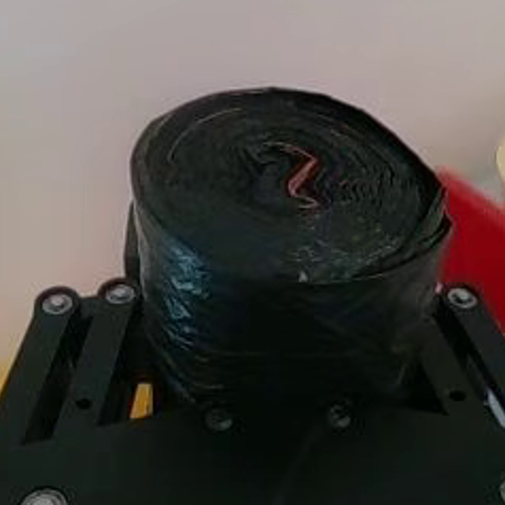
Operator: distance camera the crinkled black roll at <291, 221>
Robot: approx. 12.5 cm
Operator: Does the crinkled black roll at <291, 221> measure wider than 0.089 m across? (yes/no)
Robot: no
